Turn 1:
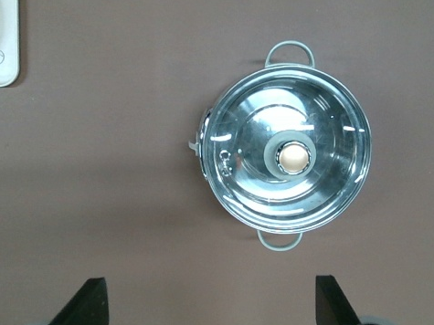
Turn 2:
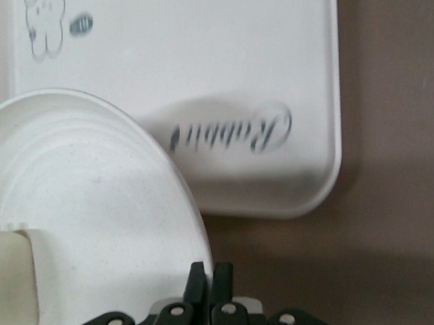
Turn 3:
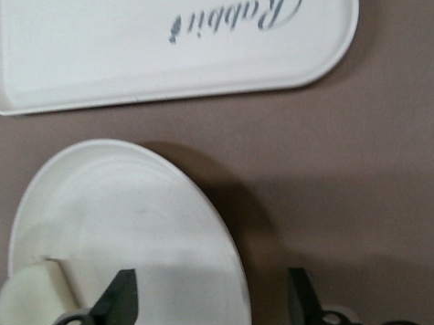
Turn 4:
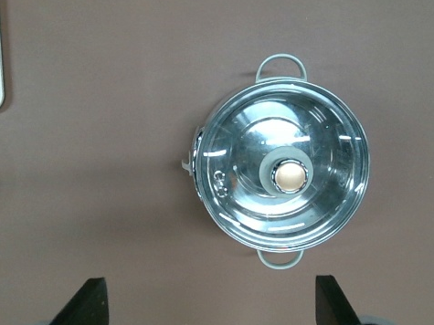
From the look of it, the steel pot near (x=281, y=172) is 0.437 meters from the camera.
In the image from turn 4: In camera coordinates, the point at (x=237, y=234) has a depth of 0.503 meters.
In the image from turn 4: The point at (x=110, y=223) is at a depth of 0.636 meters.
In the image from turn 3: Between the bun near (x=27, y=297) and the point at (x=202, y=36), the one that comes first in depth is the point at (x=202, y=36).
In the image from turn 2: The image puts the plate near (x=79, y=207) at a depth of 0.196 meters.
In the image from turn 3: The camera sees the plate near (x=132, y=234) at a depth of 0.237 meters.
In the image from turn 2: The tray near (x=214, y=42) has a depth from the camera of 0.221 meters.
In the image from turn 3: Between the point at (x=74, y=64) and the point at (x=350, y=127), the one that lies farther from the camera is the point at (x=74, y=64).
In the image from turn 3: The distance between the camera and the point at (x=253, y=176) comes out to 0.202 meters.
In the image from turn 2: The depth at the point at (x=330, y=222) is 0.192 meters.
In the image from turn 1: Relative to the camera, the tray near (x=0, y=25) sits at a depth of 0.605 meters.
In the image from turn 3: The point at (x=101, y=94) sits 0.251 meters from the camera.
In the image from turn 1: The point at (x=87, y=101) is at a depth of 0.626 meters.
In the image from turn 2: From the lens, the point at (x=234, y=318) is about 0.114 meters away.
